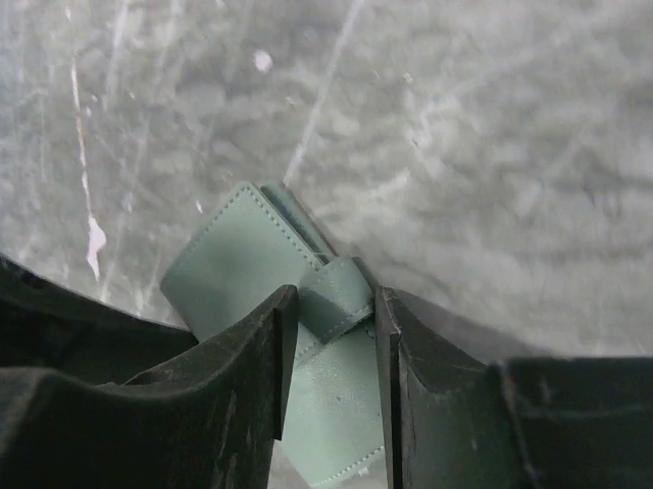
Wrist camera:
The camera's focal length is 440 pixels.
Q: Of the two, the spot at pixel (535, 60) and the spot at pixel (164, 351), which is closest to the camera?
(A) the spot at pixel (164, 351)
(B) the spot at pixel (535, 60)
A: B
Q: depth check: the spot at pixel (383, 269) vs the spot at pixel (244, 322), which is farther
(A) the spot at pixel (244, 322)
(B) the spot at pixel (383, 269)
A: B
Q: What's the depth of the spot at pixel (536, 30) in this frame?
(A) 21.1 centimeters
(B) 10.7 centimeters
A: B
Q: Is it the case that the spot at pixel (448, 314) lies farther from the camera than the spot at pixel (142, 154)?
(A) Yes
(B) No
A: B
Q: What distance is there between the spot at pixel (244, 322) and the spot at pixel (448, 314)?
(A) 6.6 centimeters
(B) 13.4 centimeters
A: A
